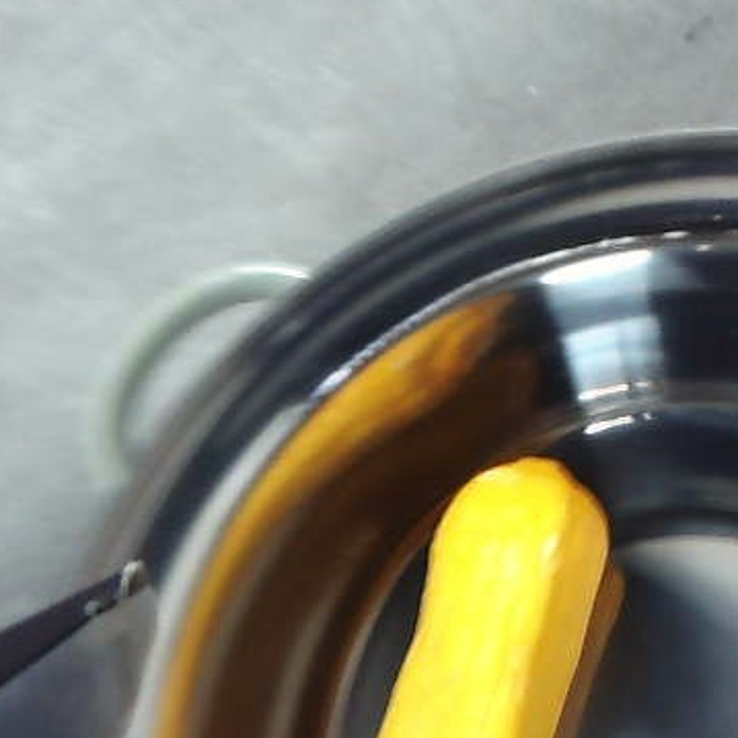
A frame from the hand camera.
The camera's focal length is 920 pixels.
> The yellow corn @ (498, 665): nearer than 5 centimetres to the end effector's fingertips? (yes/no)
No
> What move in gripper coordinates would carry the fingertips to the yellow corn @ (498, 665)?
Right by 0.4 centimetres, then down by 5.7 centimetres, then forward by 6.0 centimetres
